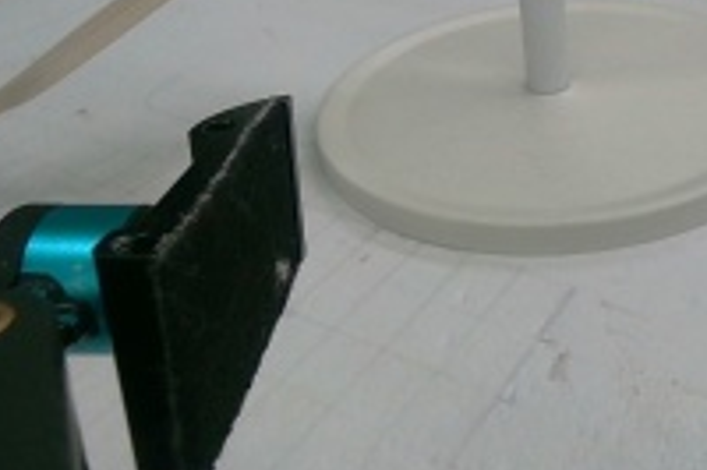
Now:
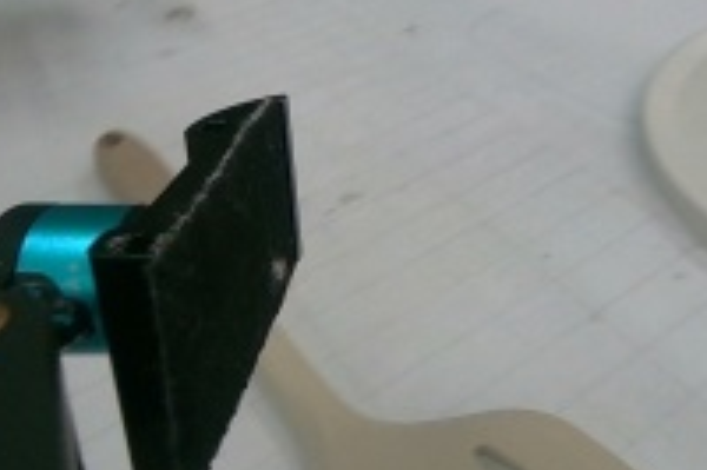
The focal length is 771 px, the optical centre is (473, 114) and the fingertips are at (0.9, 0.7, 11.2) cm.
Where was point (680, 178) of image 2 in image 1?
[355, 176]
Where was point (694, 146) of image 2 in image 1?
[368, 148]
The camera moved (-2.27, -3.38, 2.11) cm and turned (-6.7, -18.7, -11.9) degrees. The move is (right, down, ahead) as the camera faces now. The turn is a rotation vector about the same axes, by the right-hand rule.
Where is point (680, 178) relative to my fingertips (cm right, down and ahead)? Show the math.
Same point in image 1: (355, 176)
Lens distortion: small
Corrected for the turn = (355, 176) rotated by (6.7, 18.7, 11.9) degrees = (607, 86)
Disparity in y = 86 - 178 = -92 px
Pixels from centre = 86 - 114 = -28 px
Depth = (focal length * move down - pixels from centre * move ahead) / disparity = (771 * (-3.38) - (-28) * 2.11) / (-92) = (-2605.98 - (-59.08)) / (-92) = -2546.9 / (-92) = 27.7 cm
Right of the camera = (x - centre x) * depth / focal length = (680 - 473) * 27.7 / 771 = 7.4 cm
Down from the camera = (y - centre y) * depth / focal length = (178 - 114) * 27.7 / 771 = 2.3 cm
Offset = (right, down, depth) - fingertips = (7.4, 2.3, 27.7) - (0.9, 0.7, 11.2) = (6.5, 1.6, 16.5) cm
Would closing now pinch that exact spot? no
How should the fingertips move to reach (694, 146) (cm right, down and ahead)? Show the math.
Same point in image 1: (368, 148)
Lens distortion: small
Corrected for the turn = (368, 148) rotated by (6.7, 18.7, 11.9) degrees = (625, 61)
Disparity in y = 61 - 146 = -85 px
Pixels from centre = 61 - 114 = -53 px
Depth = (focal length * move down - pixels from centre * move ahead) / disparity = (771 * (-3.38) - (-53) * 2.11) / (-85) = (-2605.98 - (-111.83)) / (-85) = -2494.15 / (-85) = 29.3 cm
Right of the camera = (x - centre x) * depth / focal length = (694 - 473) * 29.3 / 771 = 8.4 cm
Down from the camera = (y - centre y) * depth / focal length = (146 - 114) * 29.3 / 771 = 1.2 cm
Offset = (right, down, depth) - fingertips = (8.4, 1.2, 29.3) - (0.9, 0.7, 11.2) = (7.5, 0.5, 18.1) cm
Would closing now pinch that exact spot? no
